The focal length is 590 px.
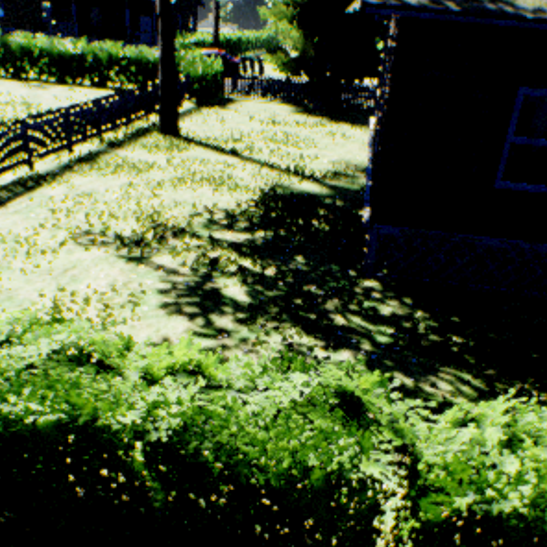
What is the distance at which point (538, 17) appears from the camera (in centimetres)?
877

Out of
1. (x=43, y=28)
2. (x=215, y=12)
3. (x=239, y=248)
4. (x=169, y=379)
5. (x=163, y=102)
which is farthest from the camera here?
(x=43, y=28)

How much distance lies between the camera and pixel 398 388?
794 centimetres

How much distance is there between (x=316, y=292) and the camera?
10913 millimetres

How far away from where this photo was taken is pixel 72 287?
34.2 ft

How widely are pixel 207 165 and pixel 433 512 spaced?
1731 cm

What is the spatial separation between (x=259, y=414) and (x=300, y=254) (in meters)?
8.92

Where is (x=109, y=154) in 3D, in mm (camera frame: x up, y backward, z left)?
(3596, -20510, 5261)

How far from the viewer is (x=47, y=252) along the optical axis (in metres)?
11.9

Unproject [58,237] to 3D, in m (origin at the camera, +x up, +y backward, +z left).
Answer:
(0.60, -12.73, 4.42)

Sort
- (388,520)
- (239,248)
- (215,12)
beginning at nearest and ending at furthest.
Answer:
1. (388,520)
2. (239,248)
3. (215,12)

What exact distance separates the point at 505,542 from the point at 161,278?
327 inches

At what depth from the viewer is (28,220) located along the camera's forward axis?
13602 millimetres

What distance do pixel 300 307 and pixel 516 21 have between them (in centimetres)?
513

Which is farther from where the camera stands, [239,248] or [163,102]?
[163,102]

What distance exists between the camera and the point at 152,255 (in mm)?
12105

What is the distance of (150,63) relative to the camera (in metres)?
36.2

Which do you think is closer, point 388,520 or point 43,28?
point 388,520

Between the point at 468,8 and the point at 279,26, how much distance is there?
24.7m

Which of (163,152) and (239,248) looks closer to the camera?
(239,248)

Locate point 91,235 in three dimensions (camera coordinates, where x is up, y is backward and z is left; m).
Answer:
(0.65, -12.98, 3.81)

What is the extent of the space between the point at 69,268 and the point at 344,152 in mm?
15043

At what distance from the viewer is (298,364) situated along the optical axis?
4734mm
